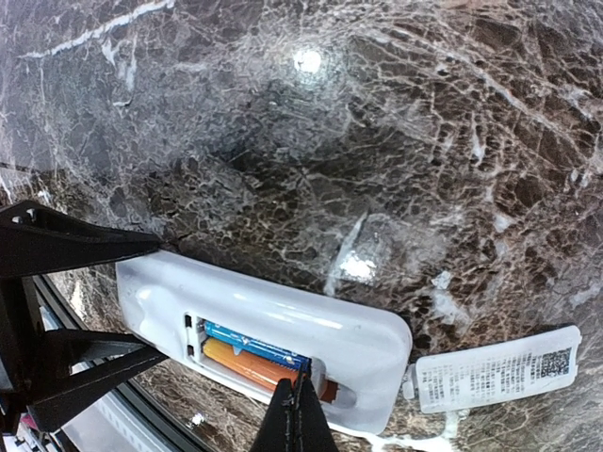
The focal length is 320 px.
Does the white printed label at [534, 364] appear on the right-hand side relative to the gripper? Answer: Yes.
